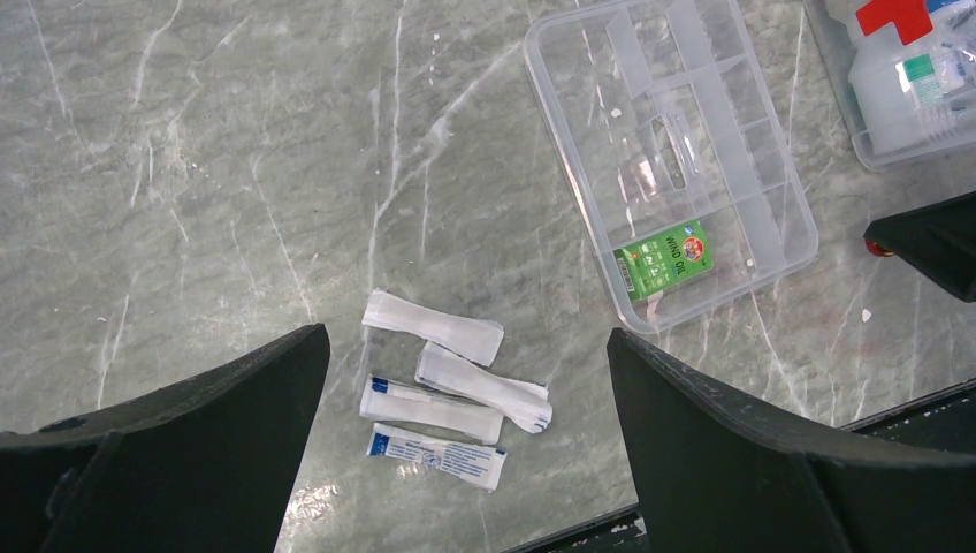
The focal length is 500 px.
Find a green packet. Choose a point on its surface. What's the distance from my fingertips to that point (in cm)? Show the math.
Where the fingertips would meet: at (466, 338), depth: about 14.9 cm
Green packet: at (665, 258), depth: about 31.3 cm
Forward = object depth - fingertip depth = 31.3 - 14.9 = 16.4 cm
Right of the fingertips: about 11.9 cm
Down from the fingertips: about -3.1 cm
Straight-line distance = sqrt(forward^2 + right^2 + down^2) = sqrt(16.4^2 + 11.9^2 + (-3.1)^2) = 20.5 cm
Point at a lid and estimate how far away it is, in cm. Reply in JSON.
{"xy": [645, 74], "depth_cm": 34.2}
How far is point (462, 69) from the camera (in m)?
0.315
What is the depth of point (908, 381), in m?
0.375
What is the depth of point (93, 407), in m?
0.262
